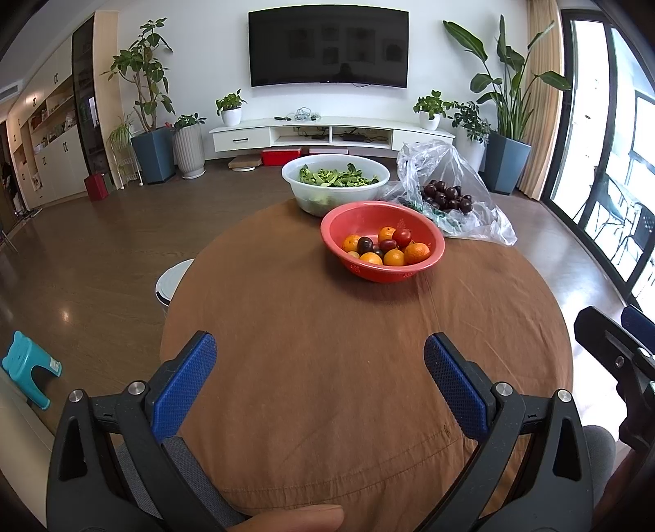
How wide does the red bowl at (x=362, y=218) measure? roughly 188 mm
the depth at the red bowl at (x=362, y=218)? roughly 458 mm
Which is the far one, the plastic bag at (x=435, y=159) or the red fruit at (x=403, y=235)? the plastic bag
